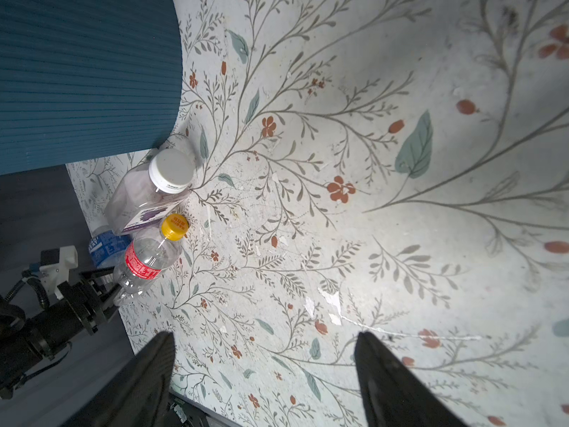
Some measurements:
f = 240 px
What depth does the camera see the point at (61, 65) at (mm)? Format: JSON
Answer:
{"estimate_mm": 159}
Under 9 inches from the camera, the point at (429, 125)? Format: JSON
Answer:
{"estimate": true}
